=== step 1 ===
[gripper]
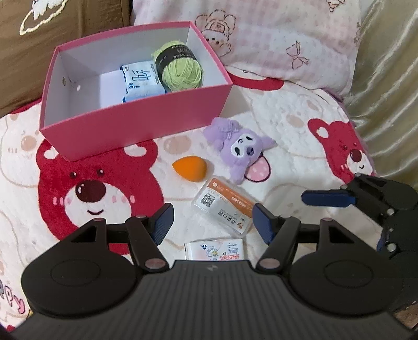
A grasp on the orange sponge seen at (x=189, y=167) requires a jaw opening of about 0.051 m.
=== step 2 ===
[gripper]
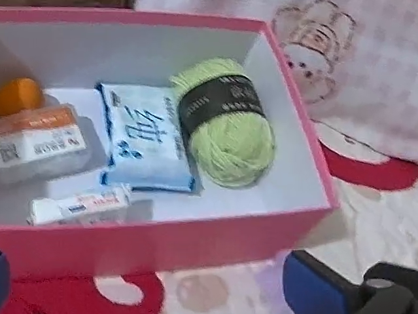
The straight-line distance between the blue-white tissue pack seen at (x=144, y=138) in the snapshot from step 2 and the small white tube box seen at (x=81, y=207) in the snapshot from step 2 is 0.104 m.
